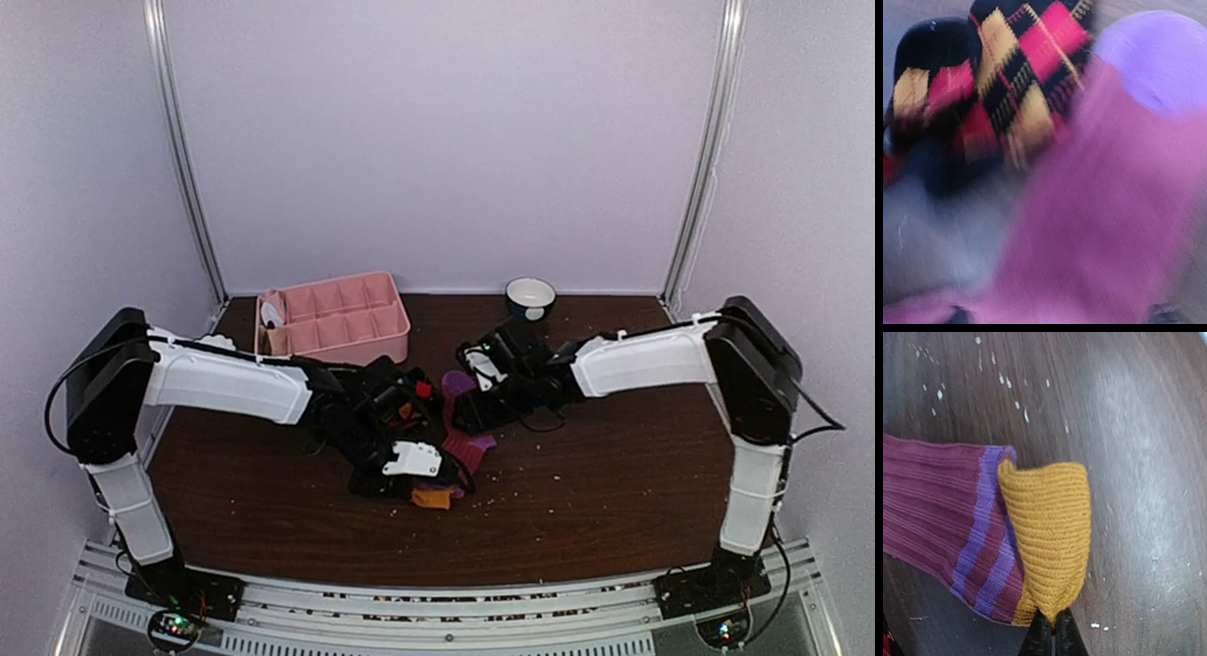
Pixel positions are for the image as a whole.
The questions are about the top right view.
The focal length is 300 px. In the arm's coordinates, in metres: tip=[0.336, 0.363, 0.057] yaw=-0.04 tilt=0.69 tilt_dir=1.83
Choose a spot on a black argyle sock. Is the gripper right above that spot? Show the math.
Black argyle sock: pixel (988, 92)
Going straight down, the gripper lands at: (1081, 297)
Offset right in the image ≈ -0.048 m
Offset up in the image ≈ 0.108 m
Image right, in the arm's axes = (cos(yaw), sin(yaw)) = (cos(-0.04), sin(-0.04)) = (0.999, -0.040)
Image up, in the arm's axes = (-sin(yaw), cos(yaw)) = (0.040, 0.999)
Move = offset right × image right + offset up × image up = -0.048 × (0.999, -0.040) + 0.108 × (0.040, 0.999) = (-0.044, 0.110) m
Target = tip + move = (0.336, 0.363) + (-0.044, 0.110) = (0.292, 0.473) m
Distance to move = √((-0.044)² + 0.110²) = 0.118 m
Lined up (within 0.02 m)? 0.118 ≥ 0.02, so no
